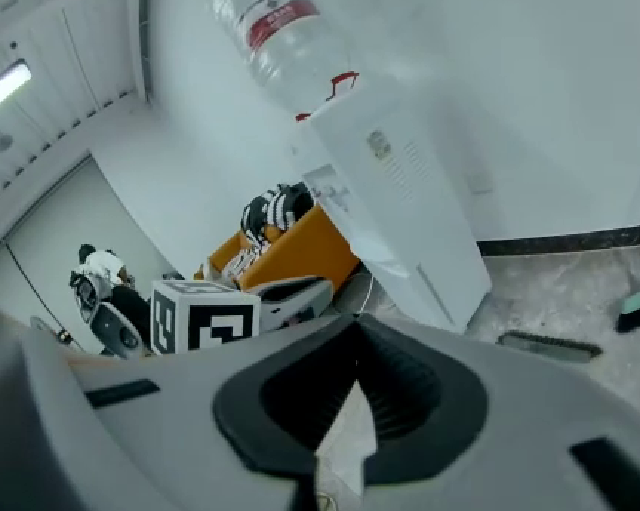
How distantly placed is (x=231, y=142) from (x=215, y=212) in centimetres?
133.5

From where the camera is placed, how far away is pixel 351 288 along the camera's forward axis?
1.388 m

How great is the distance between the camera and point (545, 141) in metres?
0.378

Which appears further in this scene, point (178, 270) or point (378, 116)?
point (178, 270)

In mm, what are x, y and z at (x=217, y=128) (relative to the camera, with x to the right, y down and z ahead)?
(-889, -1004, 1607)

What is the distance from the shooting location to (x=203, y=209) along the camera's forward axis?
271.4cm

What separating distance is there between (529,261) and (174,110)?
3.314 metres

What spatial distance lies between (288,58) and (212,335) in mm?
573

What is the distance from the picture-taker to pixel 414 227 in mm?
536

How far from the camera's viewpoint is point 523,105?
0.356 m

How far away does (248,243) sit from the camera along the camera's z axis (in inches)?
86.41

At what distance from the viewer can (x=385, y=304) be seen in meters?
1.105

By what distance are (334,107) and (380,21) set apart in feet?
1.277

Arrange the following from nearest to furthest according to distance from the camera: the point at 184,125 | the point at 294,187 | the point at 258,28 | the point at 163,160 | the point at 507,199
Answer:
1. the point at 258,28
2. the point at 507,199
3. the point at 294,187
4. the point at 184,125
5. the point at 163,160

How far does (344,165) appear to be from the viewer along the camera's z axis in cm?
44.0

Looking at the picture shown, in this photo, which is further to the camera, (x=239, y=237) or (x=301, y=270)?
(x=239, y=237)

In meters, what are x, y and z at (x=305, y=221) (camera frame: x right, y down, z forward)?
(-0.070, -0.163, 1.082)

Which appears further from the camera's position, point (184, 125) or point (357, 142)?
point (184, 125)

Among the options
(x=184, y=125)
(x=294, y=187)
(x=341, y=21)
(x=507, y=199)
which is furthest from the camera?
(x=184, y=125)

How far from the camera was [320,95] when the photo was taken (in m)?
0.474

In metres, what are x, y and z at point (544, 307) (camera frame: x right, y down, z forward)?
(0.731, 0.219, 0.544)

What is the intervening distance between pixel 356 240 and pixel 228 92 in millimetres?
1268

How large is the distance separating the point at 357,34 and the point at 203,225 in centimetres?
278.8
